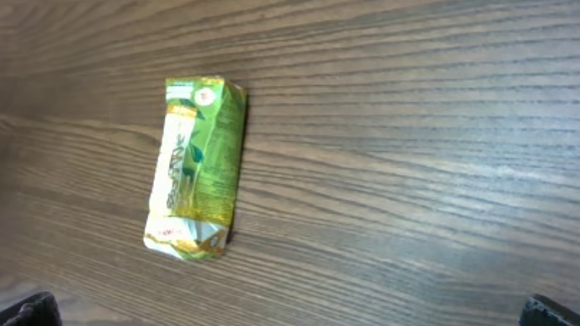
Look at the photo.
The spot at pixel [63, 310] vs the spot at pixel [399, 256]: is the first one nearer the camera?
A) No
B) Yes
A) No
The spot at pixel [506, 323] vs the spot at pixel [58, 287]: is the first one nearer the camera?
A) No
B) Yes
B) Yes
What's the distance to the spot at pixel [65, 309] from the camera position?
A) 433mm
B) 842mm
A) 433mm
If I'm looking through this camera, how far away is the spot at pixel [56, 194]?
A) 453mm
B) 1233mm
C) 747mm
A) 453mm
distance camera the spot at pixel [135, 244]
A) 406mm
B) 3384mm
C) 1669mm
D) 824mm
A) 406mm
